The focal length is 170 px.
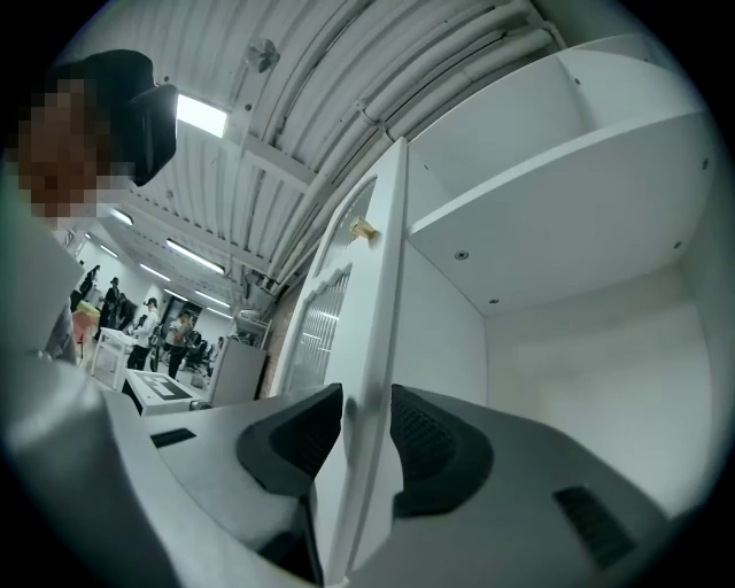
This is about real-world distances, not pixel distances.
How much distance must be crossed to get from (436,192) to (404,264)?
246 mm

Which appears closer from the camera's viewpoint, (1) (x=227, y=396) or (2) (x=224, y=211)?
(1) (x=227, y=396)

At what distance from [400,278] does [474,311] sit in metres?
0.191

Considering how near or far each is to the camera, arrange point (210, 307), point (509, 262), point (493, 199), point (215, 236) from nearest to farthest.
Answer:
point (493, 199)
point (509, 262)
point (215, 236)
point (210, 307)

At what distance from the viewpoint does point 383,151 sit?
78.1 cm

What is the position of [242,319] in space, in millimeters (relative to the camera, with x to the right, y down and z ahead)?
(-2071, 364, 2496)

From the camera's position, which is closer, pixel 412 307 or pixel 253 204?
pixel 412 307

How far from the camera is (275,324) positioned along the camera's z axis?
102.07 inches

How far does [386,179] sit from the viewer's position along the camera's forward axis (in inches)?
8.86

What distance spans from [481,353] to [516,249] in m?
0.179

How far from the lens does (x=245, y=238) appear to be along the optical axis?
2.220 meters

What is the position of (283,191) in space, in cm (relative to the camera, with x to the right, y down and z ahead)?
(-86.6, -108.2, 149.9)

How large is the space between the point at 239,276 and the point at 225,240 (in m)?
1.236

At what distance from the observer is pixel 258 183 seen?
4.647ft

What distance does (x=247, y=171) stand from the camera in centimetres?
129.0

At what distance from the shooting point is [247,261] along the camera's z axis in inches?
99.01

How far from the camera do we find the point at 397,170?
221 millimetres

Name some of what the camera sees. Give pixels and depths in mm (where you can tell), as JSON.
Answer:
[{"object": "pale ribbed ceiling", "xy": [300, 68]}, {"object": "white open cabinet", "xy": [575, 149]}, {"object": "small brass-coloured knob", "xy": [363, 230], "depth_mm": 160}]
